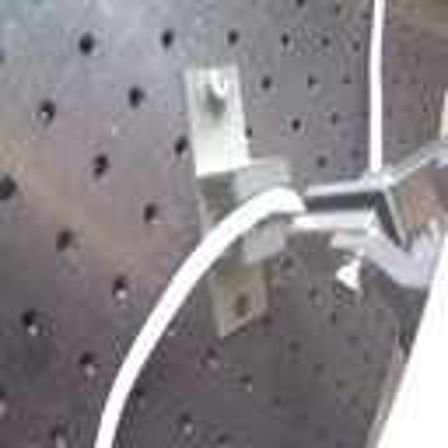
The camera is 13.4 centimeters above the work surface.
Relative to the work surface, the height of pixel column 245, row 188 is 2.9 centimeters.
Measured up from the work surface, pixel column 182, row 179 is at 0.0 centimeters.
